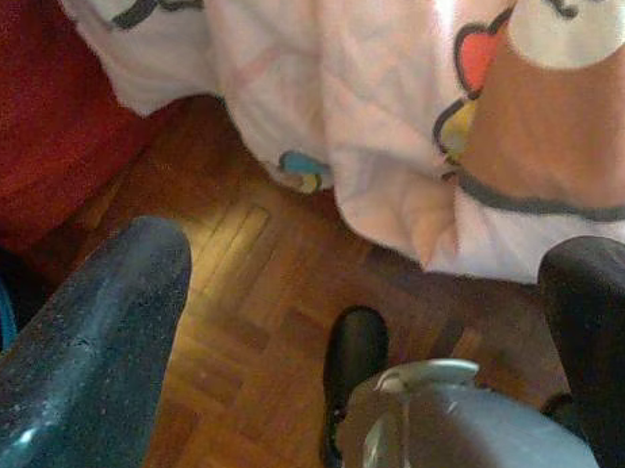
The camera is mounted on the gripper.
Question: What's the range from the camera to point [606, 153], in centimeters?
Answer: 20.9 cm

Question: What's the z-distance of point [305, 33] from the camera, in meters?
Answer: 0.248 m

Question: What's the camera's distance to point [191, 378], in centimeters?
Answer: 63.3 cm

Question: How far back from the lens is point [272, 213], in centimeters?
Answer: 63.5 cm

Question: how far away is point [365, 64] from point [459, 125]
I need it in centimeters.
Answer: 4.9 cm

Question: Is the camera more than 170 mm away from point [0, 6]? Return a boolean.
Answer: true

